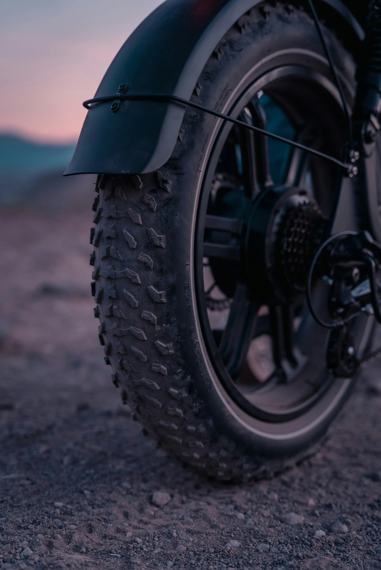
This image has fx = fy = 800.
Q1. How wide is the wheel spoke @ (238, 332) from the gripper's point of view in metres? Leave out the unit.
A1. 0.033

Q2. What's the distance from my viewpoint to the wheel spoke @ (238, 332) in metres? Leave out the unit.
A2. 0.968

